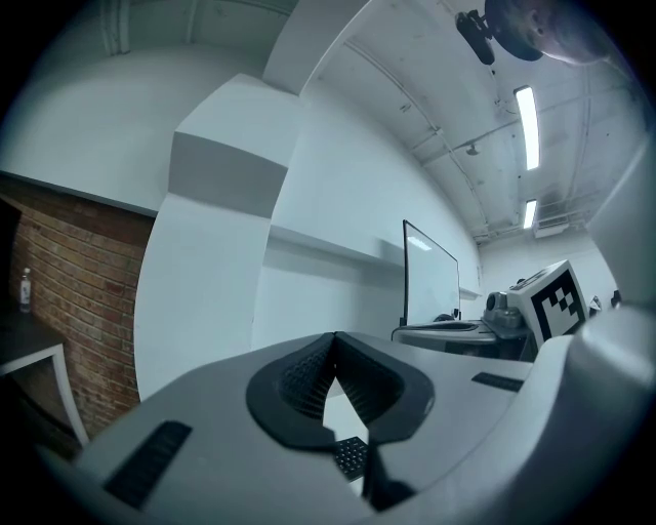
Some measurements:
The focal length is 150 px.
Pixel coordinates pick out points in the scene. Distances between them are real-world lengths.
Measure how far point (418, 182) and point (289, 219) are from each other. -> 1756 mm
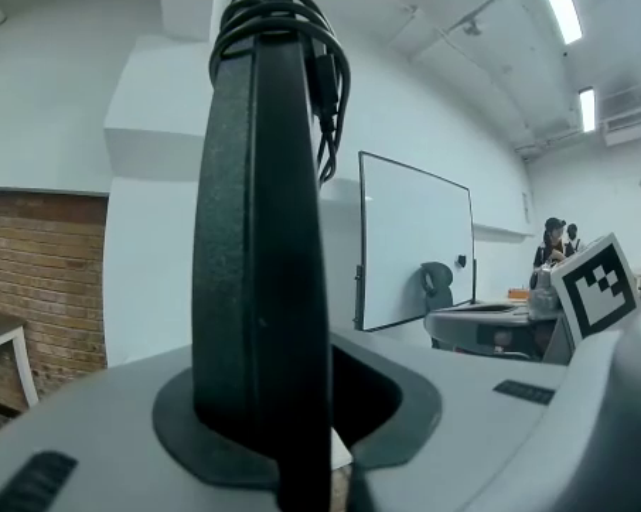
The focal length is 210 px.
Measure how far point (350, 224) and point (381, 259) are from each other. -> 355 mm
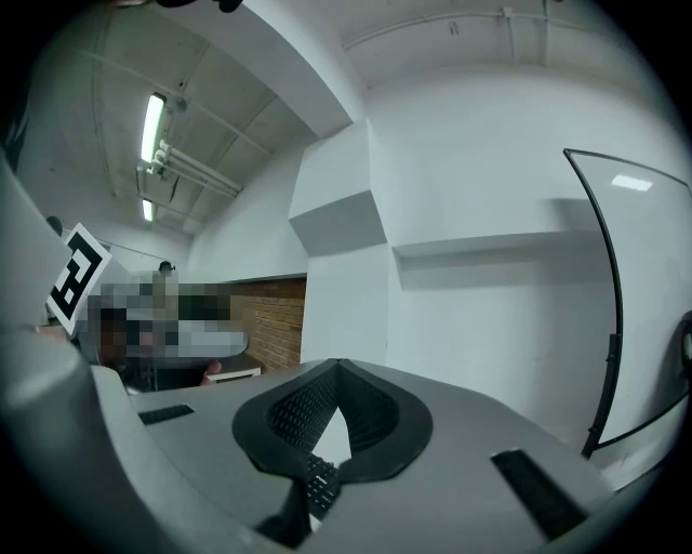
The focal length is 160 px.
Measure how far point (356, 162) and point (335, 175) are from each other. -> 98 mm
